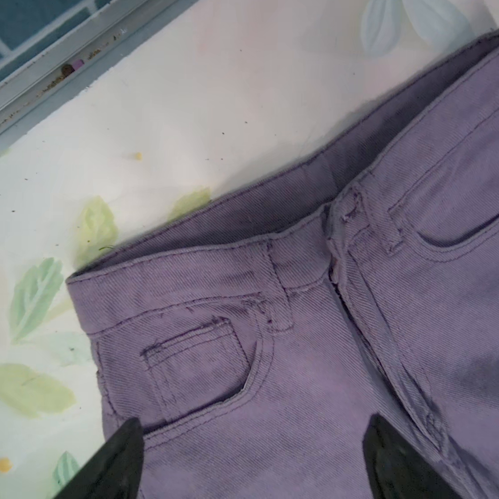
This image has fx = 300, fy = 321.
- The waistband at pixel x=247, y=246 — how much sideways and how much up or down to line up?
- Left: 0.1 cm; up: 1.4 cm.
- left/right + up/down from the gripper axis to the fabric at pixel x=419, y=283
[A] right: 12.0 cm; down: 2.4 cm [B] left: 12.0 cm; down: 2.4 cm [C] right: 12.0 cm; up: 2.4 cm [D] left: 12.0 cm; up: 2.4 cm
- A
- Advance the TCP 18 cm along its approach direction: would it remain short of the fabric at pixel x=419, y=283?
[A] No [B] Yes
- A
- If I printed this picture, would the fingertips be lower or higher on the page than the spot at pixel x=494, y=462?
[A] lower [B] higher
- B
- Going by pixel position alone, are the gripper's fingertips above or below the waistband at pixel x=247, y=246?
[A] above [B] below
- B
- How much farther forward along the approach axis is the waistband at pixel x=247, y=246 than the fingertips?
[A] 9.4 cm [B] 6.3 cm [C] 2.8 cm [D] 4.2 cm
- A
